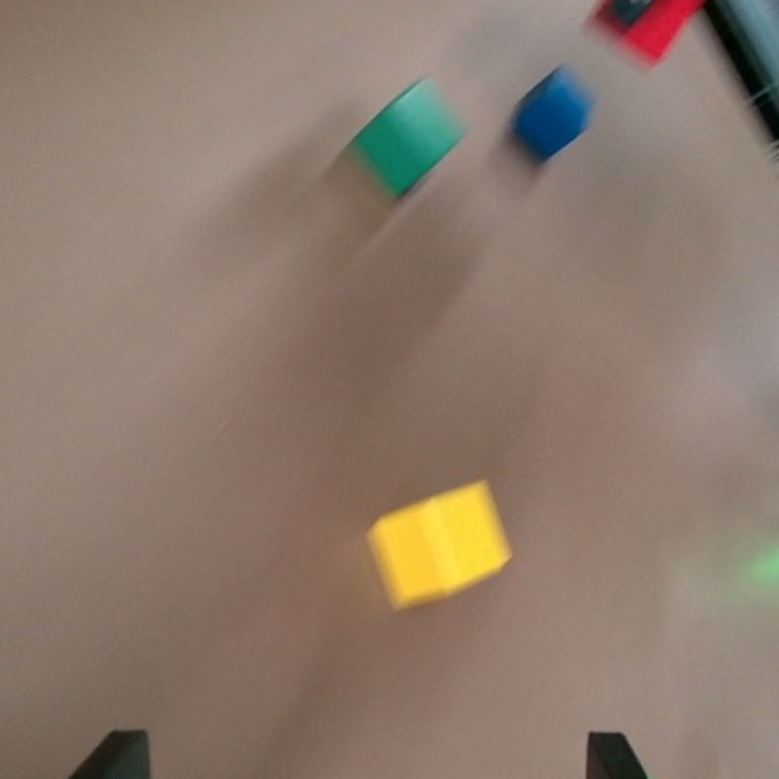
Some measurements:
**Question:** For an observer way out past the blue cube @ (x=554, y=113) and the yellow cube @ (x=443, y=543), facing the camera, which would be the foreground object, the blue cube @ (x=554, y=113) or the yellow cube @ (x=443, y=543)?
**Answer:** the blue cube

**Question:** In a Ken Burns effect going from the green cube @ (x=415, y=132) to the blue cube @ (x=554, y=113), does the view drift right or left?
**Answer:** right

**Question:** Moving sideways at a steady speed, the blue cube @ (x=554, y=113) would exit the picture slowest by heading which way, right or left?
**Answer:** left

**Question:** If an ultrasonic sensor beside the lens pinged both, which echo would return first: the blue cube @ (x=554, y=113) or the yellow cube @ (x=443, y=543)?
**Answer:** the yellow cube

